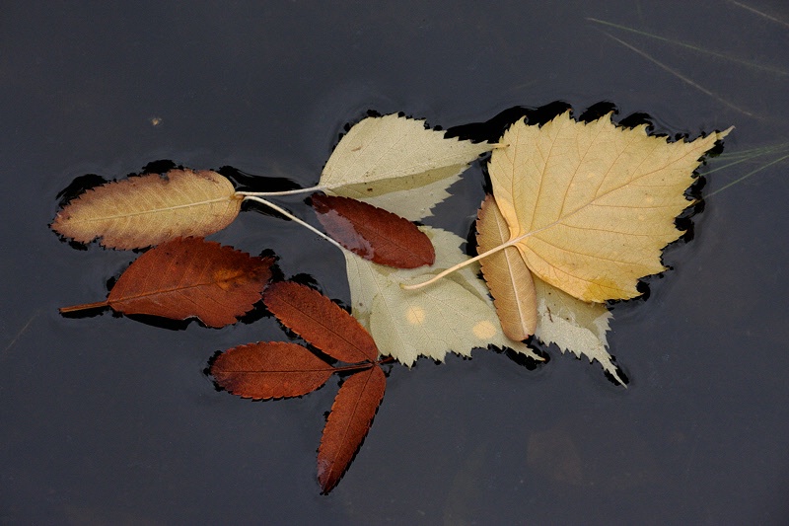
Measured from the camera, the pale green leaf at x=396, y=164 is 0.249 metres away.
The image puts the pale yellow leaf at x=594, y=201 at a depth of 0.244 metres.
The depth at the orange-brown leaflet at x=189, y=283 is 0.249 metres.
Along the camera's viewing axis, pixel x=469, y=67 is 0.258 metres out.
Pixel x=355, y=228 appears at a camera distance of 0.252 metres.
Pixel x=770, y=16 sits 0.258 metres from the camera.
